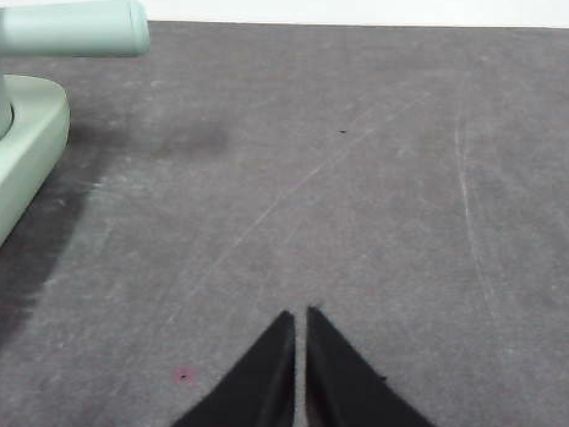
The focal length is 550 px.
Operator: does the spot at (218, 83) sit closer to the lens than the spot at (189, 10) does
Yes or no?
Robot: Yes
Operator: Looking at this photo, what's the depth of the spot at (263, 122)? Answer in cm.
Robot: 46.2 centimeters
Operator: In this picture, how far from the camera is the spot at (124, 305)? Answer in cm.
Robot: 28.8 centimeters
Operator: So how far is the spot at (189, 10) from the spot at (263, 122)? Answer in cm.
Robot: 29.6 centimeters
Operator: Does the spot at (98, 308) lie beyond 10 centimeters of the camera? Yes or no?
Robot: Yes
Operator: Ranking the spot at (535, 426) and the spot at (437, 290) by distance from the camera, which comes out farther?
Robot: The spot at (437, 290)
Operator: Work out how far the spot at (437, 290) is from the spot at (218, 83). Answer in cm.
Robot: 31.8 centimeters
